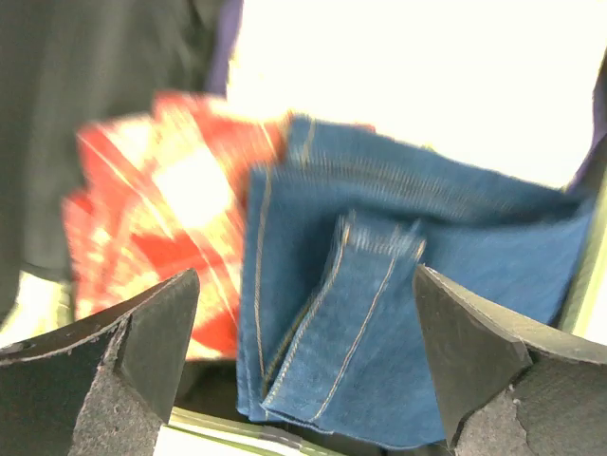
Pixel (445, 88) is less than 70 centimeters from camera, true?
Yep.
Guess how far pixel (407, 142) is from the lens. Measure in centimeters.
26.9 centimeters.
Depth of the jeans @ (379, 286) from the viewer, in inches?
9.6 inches.
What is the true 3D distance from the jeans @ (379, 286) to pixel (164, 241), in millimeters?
154 millimeters.
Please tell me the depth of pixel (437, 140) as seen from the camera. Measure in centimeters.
30.8 centimeters.
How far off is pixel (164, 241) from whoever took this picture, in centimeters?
26.5 centimeters.
